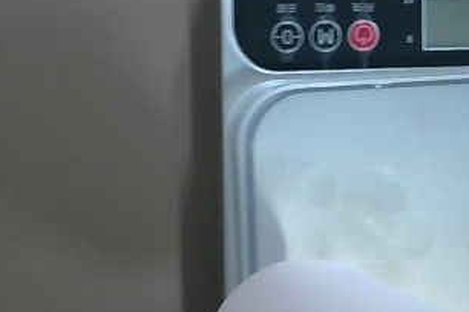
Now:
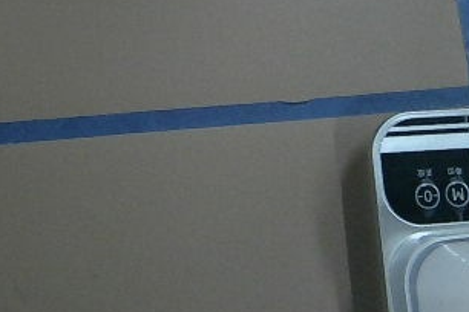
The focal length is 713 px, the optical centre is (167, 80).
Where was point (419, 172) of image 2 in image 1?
[279, 7]
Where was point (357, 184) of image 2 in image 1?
[210, 21]
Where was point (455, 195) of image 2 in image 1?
[322, 37]
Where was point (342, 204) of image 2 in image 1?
[190, 46]
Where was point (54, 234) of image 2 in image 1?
out of view
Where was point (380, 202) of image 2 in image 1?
[226, 42]
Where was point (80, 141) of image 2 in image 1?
out of view
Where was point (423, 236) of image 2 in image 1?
[274, 84]
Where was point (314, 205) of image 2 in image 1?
[155, 46]
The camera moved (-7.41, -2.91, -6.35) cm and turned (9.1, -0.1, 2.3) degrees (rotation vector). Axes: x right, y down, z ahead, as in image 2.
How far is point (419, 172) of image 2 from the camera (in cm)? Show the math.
In image 1: (279, 7)
Lens distortion: small
With the camera's turn undone = (279, 7) rotated by (-9.1, 0.1, -2.3) degrees = (279, 116)
Disparity in x = 279 - 419 = -140 px
Pixels from centre = 279 - 167 = 112 px
Depth = (focal length * move right - pixels from centre * move ahead) / disparity = (713 * (-7.41) - 112 * (-6.35)) / (-140) = (-5283.33 - (-711.2)) / (-140) = -4572.13 / (-140) = 32.7 cm
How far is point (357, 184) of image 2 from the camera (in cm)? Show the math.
In image 1: (210, 21)
Lens distortion: small
With the camera's turn undone = (210, 21) rotated by (-9.1, 0.1, -2.3) degrees = (211, 133)
Disparity in x = 211 - 357 = -146 px
Pixels from centre = 211 - 167 = 44 px
Depth = (focal length * move right - pixels from centre * move ahead) / disparity = (713 * (-7.41) - 44 * (-6.35)) / (-146) = (-5283.33 - (-279.4)) / (-146) = -5003.93 / (-146) = 34.3 cm
